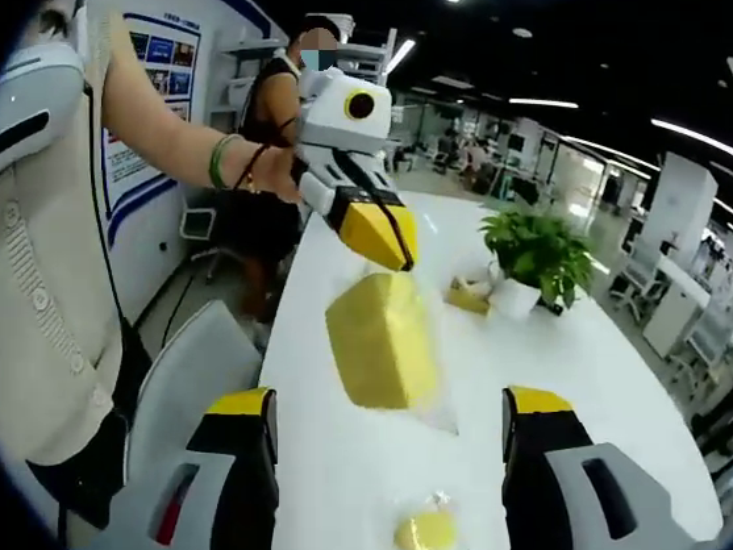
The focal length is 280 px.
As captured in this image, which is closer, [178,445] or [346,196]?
[346,196]

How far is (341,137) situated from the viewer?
0.209 m

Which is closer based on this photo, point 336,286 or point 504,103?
point 336,286

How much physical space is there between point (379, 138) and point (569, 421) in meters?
0.239

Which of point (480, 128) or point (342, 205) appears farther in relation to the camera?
point (480, 128)

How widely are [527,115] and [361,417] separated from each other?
6.680 meters

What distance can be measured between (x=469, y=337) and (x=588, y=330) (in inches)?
19.65

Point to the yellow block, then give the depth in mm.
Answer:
[380,341], 167 mm

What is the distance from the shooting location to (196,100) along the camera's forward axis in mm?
1601

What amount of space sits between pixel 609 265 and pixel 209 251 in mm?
5085

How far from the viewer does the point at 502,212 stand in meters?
0.714

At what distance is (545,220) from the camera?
59.3cm

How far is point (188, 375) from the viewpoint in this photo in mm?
361

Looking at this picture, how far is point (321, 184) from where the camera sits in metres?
0.181

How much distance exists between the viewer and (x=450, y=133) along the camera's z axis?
5.412 m

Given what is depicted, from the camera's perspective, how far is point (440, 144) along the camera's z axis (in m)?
5.529

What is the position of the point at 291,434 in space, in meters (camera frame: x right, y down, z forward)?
(-0.133, 0.273, 0.409)

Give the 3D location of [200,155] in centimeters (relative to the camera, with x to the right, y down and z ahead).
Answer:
(-21.4, -14.9, 28.5)
